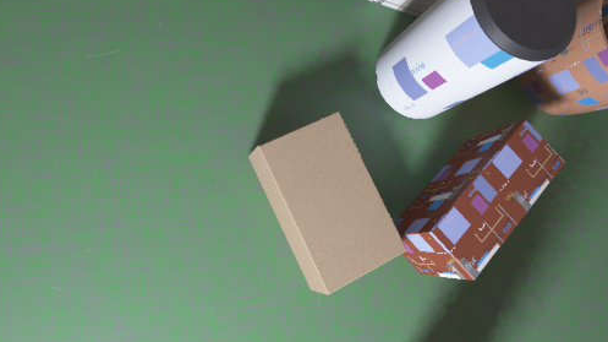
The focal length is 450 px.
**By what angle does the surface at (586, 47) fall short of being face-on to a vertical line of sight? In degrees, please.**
89

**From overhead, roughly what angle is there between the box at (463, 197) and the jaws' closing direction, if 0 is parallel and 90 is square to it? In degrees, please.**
46

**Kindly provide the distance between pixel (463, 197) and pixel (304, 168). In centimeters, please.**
10.0

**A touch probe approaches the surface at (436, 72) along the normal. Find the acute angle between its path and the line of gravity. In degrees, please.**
90

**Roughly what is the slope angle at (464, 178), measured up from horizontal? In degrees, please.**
90

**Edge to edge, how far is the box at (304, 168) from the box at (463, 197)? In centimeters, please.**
0.6

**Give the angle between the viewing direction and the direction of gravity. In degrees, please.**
19

